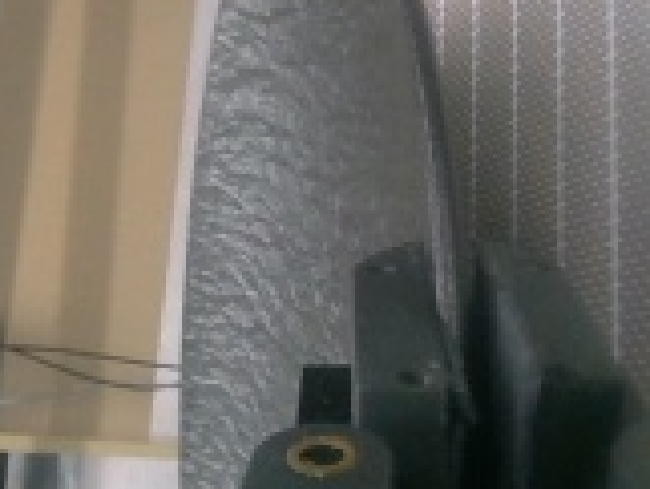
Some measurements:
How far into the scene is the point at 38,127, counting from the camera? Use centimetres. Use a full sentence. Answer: The distance from the camera to the point at 38,127 is 105.2 cm.
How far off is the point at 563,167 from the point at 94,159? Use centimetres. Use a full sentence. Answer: The real-world distance between the point at 94,159 and the point at 563,167 is approximately 96.1 cm.
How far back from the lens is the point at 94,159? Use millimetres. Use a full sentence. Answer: The camera sees the point at 94,159 at a depth of 1065 mm.
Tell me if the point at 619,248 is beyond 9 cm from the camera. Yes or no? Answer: Yes
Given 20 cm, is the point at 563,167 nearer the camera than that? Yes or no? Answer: Yes
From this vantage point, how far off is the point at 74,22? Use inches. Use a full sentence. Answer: From where the picture was taken, the point at 74,22 is about 42.9 in away.
